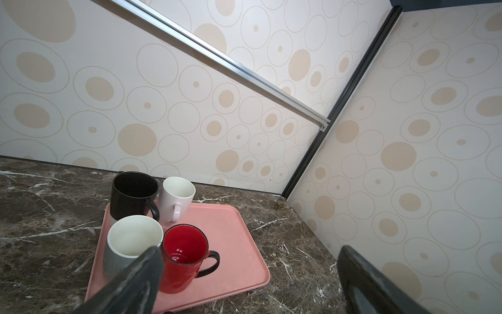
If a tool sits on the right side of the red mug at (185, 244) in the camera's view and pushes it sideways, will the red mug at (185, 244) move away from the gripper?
Yes.
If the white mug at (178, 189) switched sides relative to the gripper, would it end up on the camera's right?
Yes.
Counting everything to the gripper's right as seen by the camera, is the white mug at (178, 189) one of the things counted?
No.
